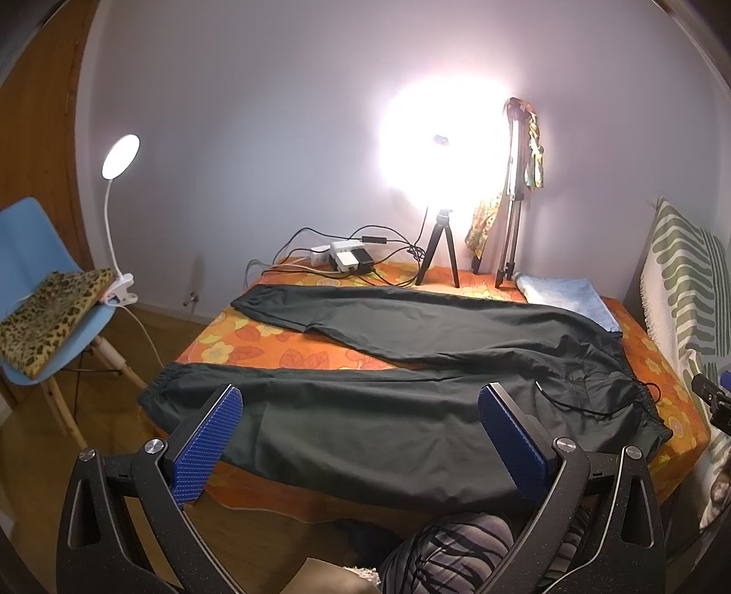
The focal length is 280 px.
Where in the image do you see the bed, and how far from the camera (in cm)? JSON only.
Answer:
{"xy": [274, 343], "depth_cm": 46.6}

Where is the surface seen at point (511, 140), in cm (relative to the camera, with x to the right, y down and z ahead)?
(36.8, -39.0, 52.4)

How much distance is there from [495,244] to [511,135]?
0.980 feet

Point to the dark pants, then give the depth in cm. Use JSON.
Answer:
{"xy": [411, 389], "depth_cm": 36.6}

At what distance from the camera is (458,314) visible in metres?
0.533

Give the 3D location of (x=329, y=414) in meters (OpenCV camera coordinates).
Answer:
(-0.039, 0.143, 0.334)

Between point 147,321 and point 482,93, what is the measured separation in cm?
155.0

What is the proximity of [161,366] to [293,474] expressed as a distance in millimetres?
885

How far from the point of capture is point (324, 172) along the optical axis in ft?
2.254

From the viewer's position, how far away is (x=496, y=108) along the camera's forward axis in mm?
508

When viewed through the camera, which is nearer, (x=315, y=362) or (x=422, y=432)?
(x=422, y=432)

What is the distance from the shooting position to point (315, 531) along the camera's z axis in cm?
43.2

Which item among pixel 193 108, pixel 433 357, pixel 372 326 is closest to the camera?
pixel 433 357

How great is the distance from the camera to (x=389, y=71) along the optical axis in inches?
20.31

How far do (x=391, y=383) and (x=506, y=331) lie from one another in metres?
0.262

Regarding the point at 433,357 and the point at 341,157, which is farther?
the point at 341,157

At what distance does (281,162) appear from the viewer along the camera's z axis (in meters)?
0.689

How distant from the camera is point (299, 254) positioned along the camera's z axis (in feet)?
2.704

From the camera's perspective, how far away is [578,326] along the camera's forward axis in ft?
1.421
